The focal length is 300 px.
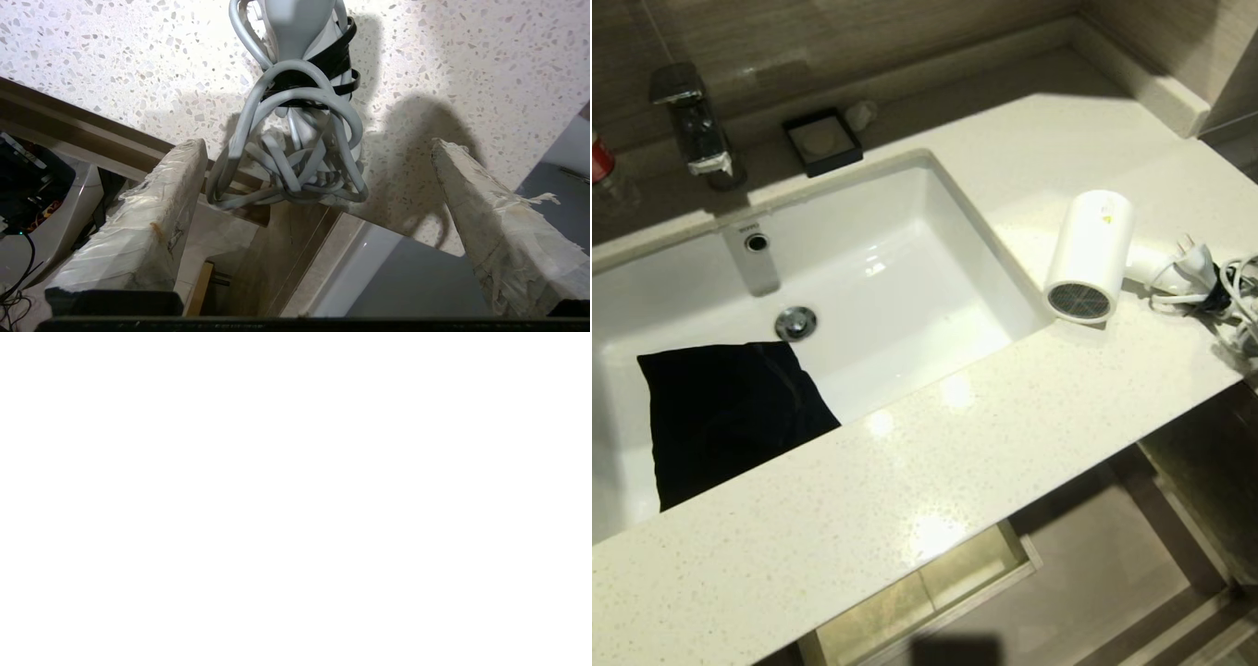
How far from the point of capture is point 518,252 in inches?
2.76

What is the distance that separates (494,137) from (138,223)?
0.223 metres

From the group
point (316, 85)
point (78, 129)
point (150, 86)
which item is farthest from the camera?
point (78, 129)

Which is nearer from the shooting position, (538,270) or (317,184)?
(538,270)

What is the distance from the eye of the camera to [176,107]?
191 mm

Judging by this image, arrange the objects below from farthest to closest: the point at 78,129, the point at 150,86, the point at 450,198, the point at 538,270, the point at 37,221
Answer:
the point at 37,221
the point at 78,129
the point at 150,86
the point at 450,198
the point at 538,270

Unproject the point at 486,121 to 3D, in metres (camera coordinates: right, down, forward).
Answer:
(0.130, -0.032, 0.202)

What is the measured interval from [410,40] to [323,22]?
84 millimetres

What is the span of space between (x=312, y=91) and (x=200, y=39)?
9.4 cm

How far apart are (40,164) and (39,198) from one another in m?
0.112

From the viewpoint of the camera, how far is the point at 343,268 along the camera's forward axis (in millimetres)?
509

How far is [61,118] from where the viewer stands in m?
0.667

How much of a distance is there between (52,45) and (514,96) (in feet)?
0.955

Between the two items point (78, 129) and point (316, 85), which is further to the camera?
point (78, 129)

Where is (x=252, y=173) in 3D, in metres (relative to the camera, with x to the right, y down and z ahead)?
(-0.031, 0.004, 0.211)

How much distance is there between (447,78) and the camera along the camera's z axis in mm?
193

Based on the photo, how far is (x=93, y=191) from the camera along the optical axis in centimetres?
89.8

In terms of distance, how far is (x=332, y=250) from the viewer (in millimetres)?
516

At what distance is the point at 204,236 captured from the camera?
1.252 m

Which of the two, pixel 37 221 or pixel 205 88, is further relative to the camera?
pixel 37 221

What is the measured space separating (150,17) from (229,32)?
0.046 m

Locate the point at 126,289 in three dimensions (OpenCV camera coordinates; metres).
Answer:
(-0.036, 0.026, 0.063)

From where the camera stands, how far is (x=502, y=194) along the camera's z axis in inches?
3.32
